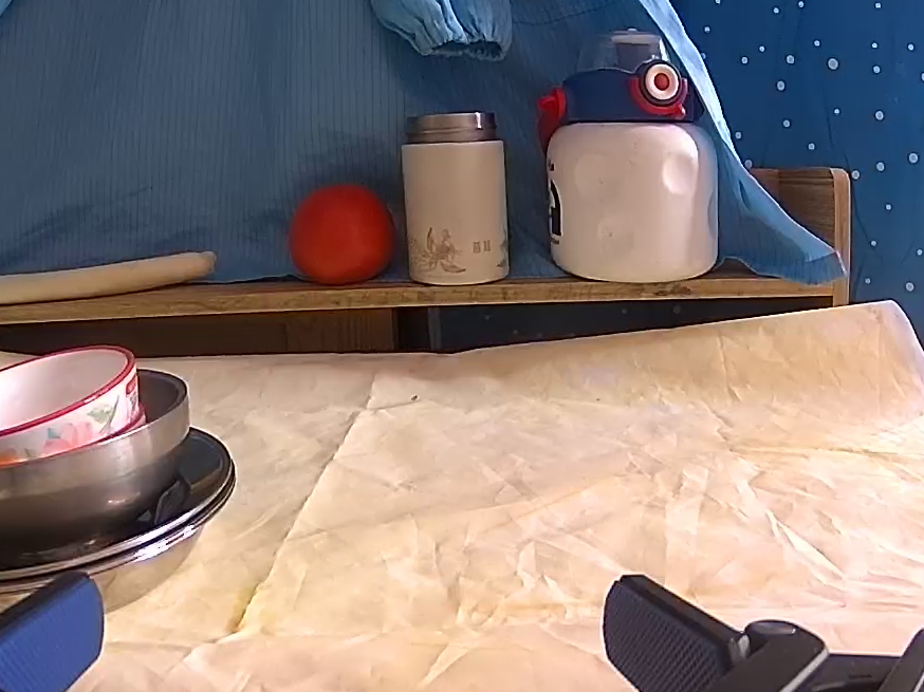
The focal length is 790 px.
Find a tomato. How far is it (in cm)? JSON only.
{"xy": [342, 235], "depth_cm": 49.6}
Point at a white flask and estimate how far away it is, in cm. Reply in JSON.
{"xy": [456, 203], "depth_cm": 46.8}
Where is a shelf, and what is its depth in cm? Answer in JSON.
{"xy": [376, 295], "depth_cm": 49.5}
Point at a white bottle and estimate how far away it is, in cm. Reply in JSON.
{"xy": [635, 176], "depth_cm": 42.6}
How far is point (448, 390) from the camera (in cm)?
48.1
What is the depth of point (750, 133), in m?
0.53
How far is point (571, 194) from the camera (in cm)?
45.8
